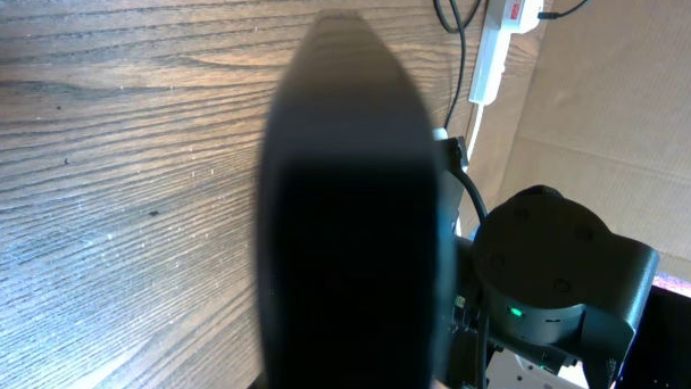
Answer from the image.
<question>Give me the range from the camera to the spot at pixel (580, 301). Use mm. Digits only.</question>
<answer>146</answer>
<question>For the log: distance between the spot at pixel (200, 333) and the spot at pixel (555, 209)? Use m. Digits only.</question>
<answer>0.238</answer>
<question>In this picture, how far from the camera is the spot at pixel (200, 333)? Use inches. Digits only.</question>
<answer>10.2</answer>
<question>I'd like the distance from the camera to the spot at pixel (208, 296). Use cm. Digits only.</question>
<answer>25.4</answer>
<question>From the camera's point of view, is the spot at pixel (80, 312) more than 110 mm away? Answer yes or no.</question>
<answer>Yes.</answer>
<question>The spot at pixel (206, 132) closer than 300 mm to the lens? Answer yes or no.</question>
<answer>Yes.</answer>
